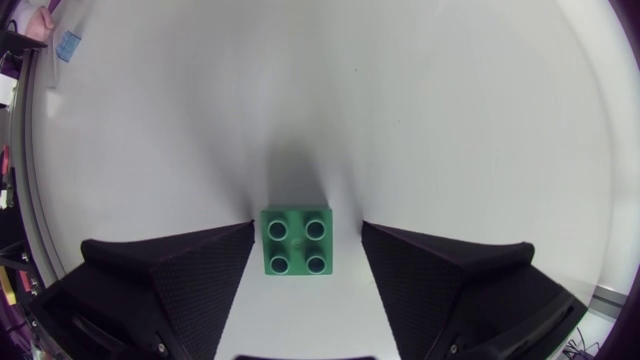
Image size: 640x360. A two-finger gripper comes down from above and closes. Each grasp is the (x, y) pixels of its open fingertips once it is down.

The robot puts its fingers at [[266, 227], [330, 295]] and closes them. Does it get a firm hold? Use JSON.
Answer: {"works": false, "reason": "finger_hits_object"}

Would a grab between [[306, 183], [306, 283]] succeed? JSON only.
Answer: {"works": true}

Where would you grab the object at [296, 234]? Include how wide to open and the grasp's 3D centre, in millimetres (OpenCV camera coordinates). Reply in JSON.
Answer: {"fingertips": [[247, 235], [350, 234]], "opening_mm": 53, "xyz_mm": [-6, 34, 111]}

